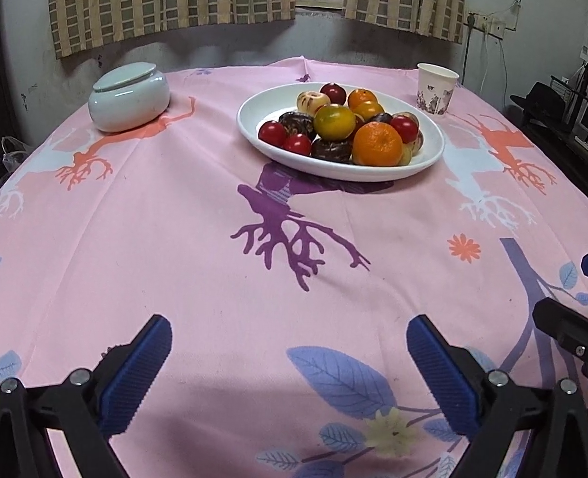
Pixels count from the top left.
Between pixel column 253, row 440 and the dark fruits near column 296, row 123, the object deeper in the scene is the dark fruits near column 296, row 123.
From where the picture was taken, pixel column 424, row 77 is about 15 in away.
Seen from the camera, of pixel column 153, row 332 and pixel column 500, row 99 the further one is pixel column 500, row 99.
Between pixel column 153, row 332 and the dark fruits near column 296, row 123, the distance is 10 in.
The z-distance from the camera to pixel column 364, row 180 is 10 in.
Between pixel column 351, row 134 and pixel column 100, row 296, the greater distance from the camera belongs to pixel column 351, row 134.
